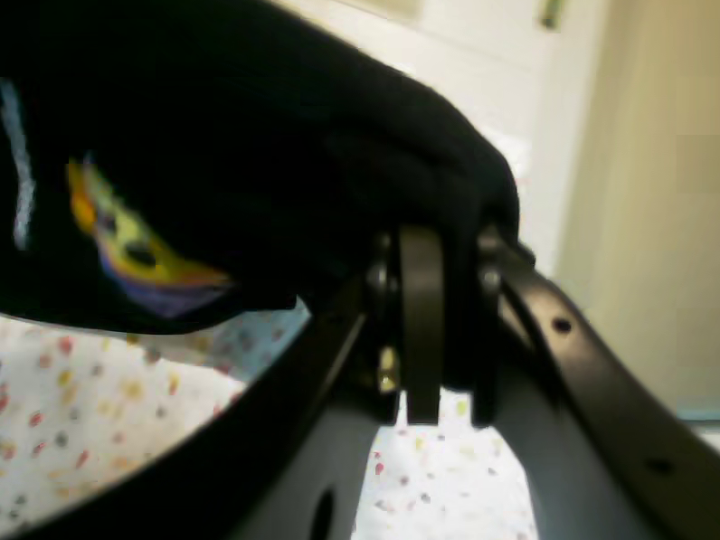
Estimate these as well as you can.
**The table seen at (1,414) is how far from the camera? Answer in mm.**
~441 millimetres

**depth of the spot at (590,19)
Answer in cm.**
~58 centimetres

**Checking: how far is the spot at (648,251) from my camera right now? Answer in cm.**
~43 centimetres

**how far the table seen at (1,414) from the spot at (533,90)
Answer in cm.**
~64 centimetres

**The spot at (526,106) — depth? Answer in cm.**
~61 centimetres

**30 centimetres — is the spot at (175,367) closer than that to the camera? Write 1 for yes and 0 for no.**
0

